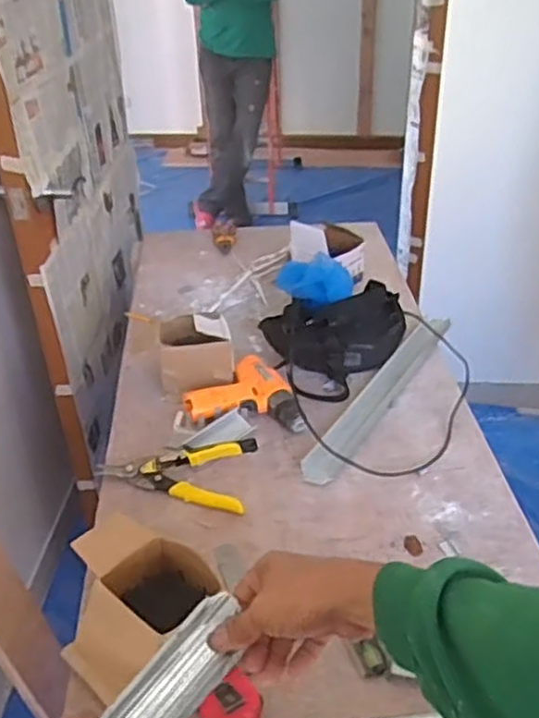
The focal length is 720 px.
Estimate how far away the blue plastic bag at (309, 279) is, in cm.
133.8
